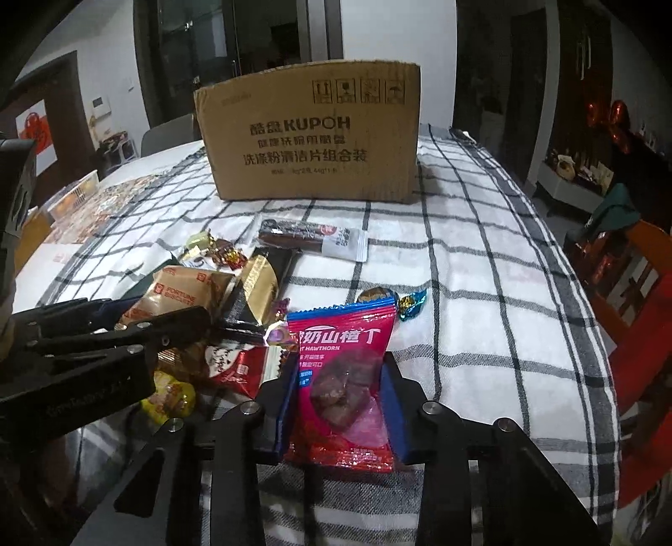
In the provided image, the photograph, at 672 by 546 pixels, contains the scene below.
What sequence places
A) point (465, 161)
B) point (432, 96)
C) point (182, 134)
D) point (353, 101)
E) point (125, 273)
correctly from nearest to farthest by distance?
point (353, 101)
point (125, 273)
point (465, 161)
point (182, 134)
point (432, 96)

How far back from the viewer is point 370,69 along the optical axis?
0.160 m

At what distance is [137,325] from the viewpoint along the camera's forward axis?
0.091 metres

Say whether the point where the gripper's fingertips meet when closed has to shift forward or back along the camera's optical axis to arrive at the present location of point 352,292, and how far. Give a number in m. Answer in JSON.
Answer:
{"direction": "forward", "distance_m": 0.052}

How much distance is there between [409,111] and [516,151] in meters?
3.103

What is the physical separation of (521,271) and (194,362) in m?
0.254

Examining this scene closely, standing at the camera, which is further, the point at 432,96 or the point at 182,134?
the point at 432,96

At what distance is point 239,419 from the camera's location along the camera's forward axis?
0.070m

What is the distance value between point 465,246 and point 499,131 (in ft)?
11.546

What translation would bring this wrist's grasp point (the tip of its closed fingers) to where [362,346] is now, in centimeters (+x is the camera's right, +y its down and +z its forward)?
(0.8, -1.2, -2.3)

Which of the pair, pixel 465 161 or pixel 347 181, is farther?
pixel 465 161

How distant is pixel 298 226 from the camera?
0.697 ft

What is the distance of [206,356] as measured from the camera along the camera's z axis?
0.421ft

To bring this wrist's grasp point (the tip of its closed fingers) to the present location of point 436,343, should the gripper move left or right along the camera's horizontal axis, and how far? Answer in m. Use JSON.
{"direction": "right", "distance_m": 0.056}

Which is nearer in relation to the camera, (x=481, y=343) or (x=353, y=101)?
(x=481, y=343)

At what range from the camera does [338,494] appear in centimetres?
9.4

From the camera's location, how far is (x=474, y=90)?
2.251 metres

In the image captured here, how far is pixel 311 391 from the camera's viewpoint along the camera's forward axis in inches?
3.95

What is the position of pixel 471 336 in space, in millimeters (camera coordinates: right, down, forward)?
(84, 31, 150)

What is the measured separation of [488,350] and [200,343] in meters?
0.173

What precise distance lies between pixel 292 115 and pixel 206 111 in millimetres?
100

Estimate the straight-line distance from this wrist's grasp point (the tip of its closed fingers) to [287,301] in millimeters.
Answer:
65

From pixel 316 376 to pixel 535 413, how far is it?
0.132 meters

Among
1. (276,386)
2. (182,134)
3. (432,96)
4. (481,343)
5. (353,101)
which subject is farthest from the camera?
(432,96)

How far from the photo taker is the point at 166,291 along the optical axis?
0.443 feet

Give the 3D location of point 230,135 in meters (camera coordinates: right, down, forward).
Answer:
(-0.117, -0.163, 0.222)

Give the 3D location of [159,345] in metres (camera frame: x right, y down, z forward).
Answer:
(-0.083, 0.026, 0.095)
